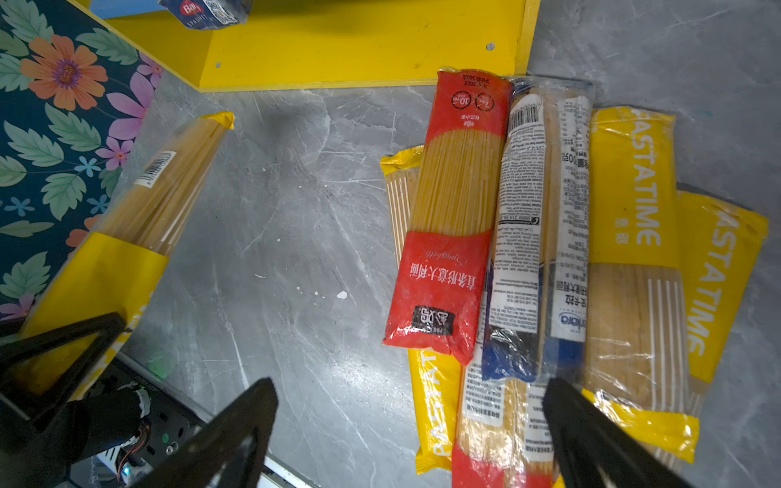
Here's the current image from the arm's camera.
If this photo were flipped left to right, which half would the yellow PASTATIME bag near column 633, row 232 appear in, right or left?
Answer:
left
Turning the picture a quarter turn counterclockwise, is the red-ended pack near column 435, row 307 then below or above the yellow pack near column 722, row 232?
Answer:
below
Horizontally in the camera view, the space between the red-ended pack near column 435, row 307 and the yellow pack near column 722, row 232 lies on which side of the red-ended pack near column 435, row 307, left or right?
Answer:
right
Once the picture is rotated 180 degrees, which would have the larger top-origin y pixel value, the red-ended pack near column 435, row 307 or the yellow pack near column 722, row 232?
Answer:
the yellow pack
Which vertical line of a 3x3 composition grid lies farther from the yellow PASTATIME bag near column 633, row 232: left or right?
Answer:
left
